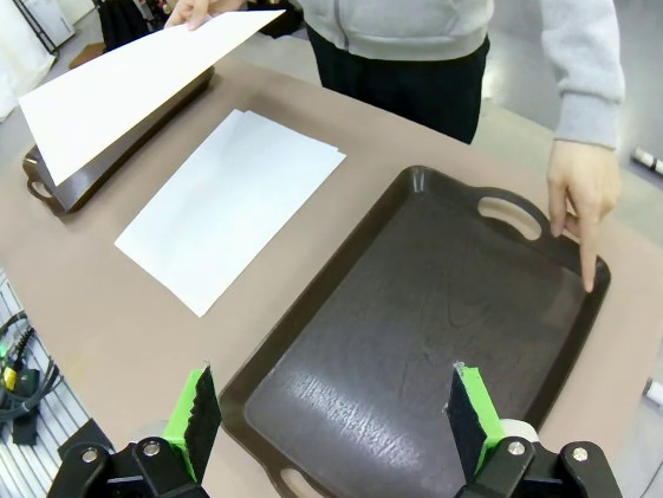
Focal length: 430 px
the spot at pixel x=422, y=188 distance from lens (cm)	52.5
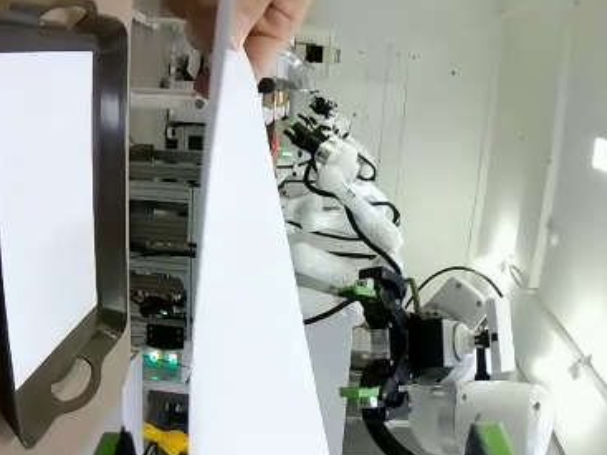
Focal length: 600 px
the spot at pixel x=497, y=106 distance from lens (cm)	494.7
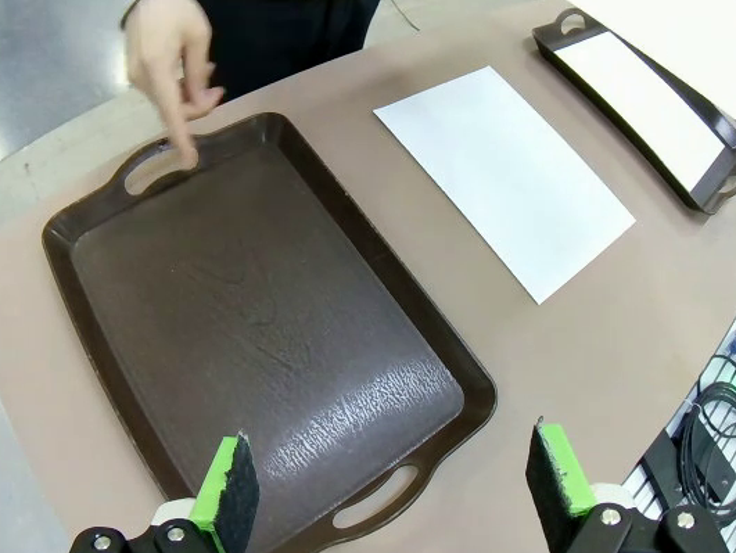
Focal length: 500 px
the spot at pixel x=316, y=537 distance from lens (cm)	36.6
